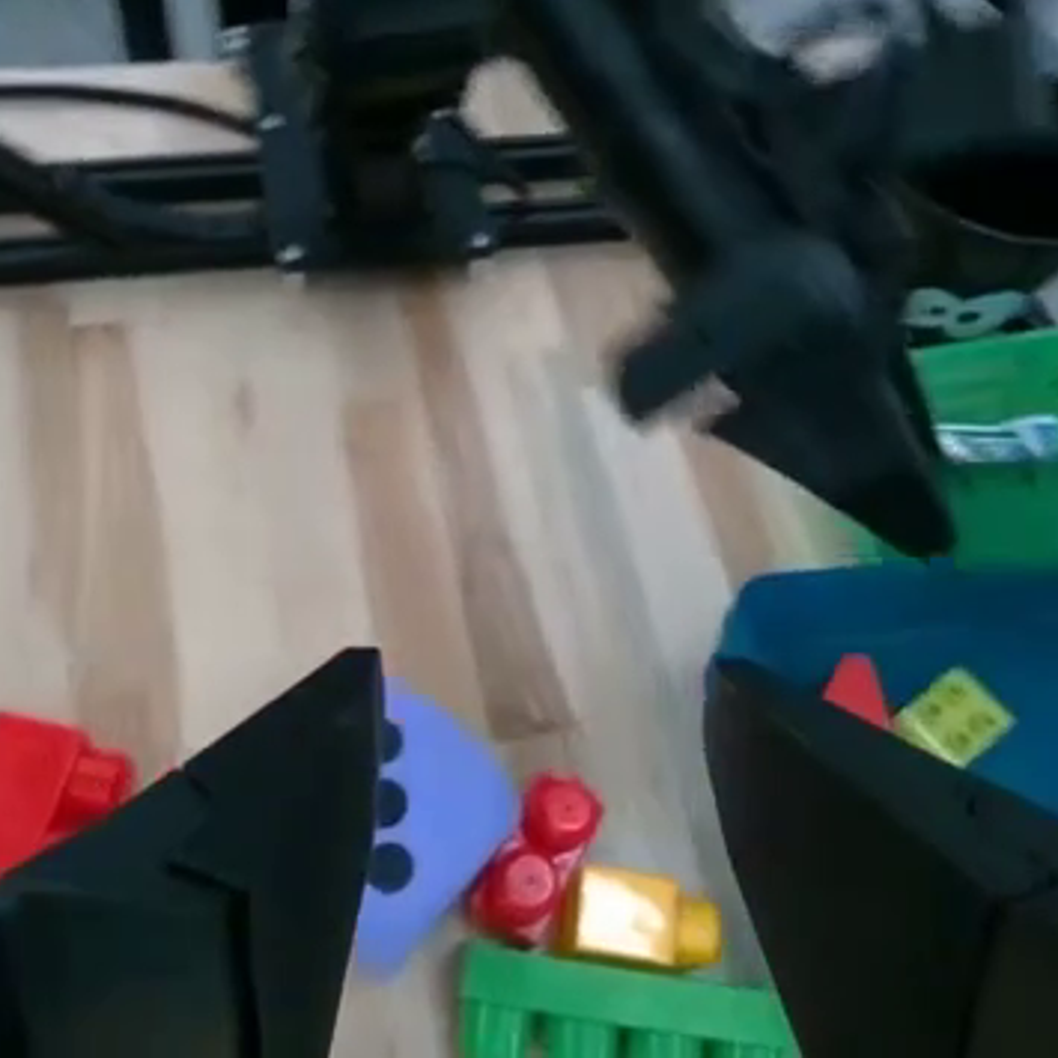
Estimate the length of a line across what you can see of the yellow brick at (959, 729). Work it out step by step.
True size ≈ 3.4 cm
Edges: (925, 695), (982, 752)
Apparent size = √((982 − 925)² + (752 − 695)²) = 81 px
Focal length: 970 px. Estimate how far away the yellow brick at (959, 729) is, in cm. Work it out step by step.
Distance = focal length × true size ÷ apparent size = 970 × 3.4 ÷ 81 = 40.7 cm
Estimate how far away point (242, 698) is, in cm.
42.4
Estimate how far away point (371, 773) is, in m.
0.10
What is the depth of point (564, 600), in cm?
46.3
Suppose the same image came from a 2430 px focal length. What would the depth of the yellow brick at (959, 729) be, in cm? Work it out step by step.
Distance = focal length × true size ÷ apparent size = 2430 × 3.4 ÷ 81 = 102.0 cm
